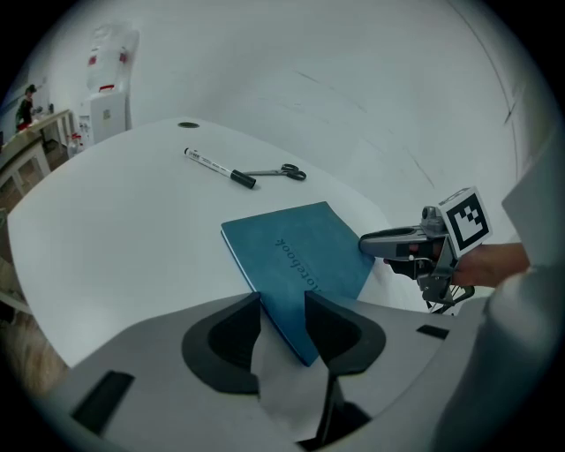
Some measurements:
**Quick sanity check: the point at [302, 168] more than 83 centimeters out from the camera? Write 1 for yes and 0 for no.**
0

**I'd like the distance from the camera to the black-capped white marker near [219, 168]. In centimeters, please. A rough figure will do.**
19 centimeters

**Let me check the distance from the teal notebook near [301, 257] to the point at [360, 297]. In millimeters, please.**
101 millimeters

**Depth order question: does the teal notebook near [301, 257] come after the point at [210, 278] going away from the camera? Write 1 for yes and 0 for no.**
1

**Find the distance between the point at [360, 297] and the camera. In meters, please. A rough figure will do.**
0.15 meters

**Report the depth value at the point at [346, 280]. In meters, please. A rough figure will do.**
0.14 meters

